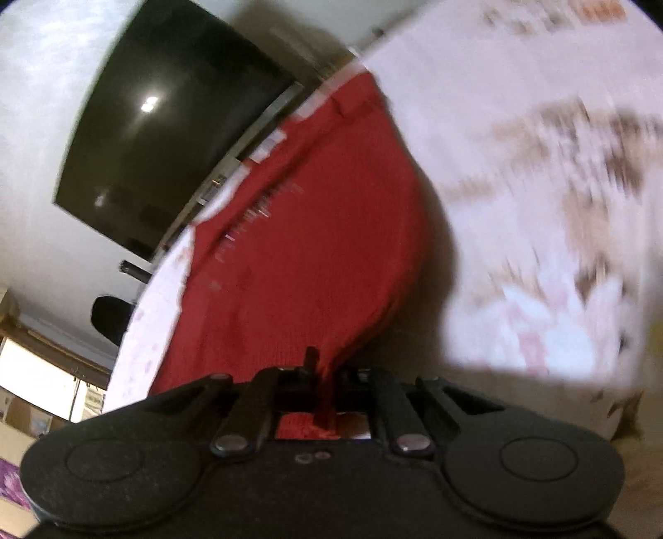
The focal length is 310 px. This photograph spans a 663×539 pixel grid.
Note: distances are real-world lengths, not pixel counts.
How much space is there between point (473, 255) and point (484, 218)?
0.025 metres

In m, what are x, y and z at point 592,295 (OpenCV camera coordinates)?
(0.116, 0.005, 0.098)

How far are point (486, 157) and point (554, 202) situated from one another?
6.6cm

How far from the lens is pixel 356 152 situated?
0.923 feet

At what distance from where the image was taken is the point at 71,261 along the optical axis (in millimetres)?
1736

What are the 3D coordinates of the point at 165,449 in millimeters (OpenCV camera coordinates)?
(-33, 34, 51)

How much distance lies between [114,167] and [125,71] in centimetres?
44.1

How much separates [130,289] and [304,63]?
1.937 meters

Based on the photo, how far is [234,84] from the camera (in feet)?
2.890

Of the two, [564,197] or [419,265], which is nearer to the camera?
[564,197]

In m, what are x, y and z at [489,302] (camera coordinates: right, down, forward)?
(0.079, 0.009, 0.134)

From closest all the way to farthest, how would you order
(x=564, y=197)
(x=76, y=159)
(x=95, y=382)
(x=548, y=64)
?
(x=564, y=197)
(x=548, y=64)
(x=76, y=159)
(x=95, y=382)

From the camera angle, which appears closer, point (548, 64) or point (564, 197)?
point (564, 197)

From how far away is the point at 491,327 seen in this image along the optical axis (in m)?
0.128

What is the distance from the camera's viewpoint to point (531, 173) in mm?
144

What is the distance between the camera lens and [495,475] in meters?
0.043

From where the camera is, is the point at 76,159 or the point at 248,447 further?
the point at 76,159

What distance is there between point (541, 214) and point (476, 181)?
55 millimetres

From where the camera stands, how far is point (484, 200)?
163 mm

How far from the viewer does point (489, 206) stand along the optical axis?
0.158 m

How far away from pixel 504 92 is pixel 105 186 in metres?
1.499

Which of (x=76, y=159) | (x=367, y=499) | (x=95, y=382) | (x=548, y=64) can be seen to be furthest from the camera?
(x=95, y=382)

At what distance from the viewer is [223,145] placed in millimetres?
1063
